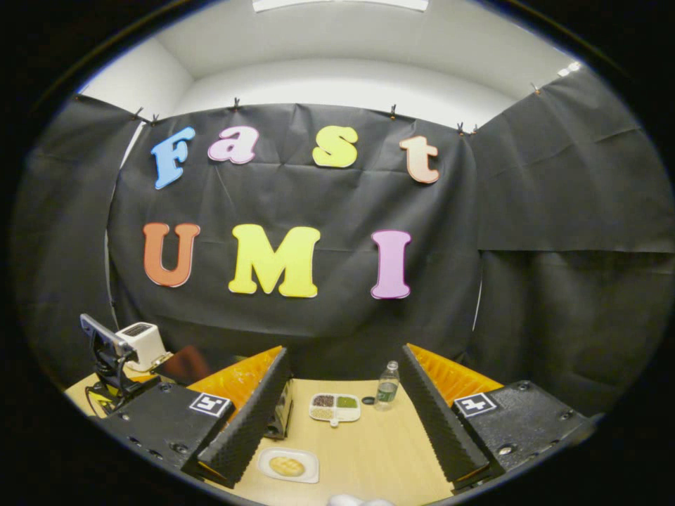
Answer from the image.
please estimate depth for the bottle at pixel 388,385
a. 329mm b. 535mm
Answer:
b
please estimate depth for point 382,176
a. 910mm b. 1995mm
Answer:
a
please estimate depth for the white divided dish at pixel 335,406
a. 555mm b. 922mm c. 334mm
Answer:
a
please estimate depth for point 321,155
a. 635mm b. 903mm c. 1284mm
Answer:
b
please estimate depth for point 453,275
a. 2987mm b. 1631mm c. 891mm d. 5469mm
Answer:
c
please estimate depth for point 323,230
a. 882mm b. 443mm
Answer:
a
